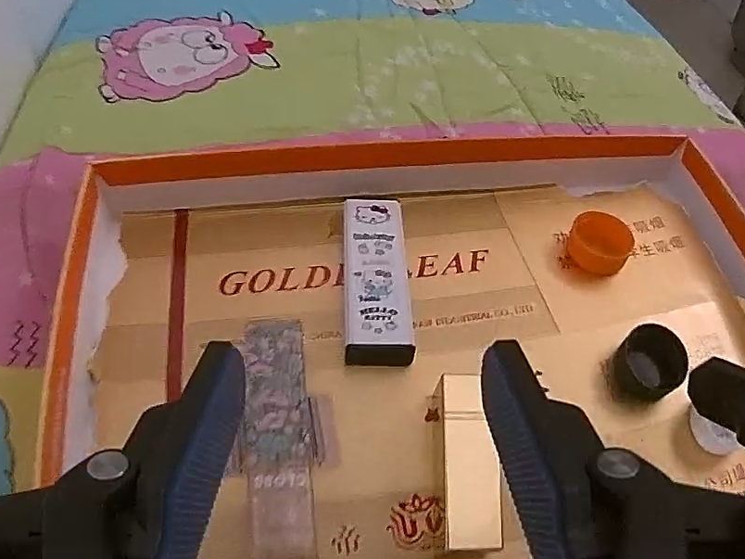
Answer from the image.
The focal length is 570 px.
[request] For the part of the shallow orange-rimmed tray @ (69, 330) to be deleted by the crop, which half of the frame should be trimmed off, right or left?
[reply] left
[request] If you faced the camera, which of your ears, left or right, would be farther from the shallow orange-rimmed tray @ (69, 330)?
[reply] left
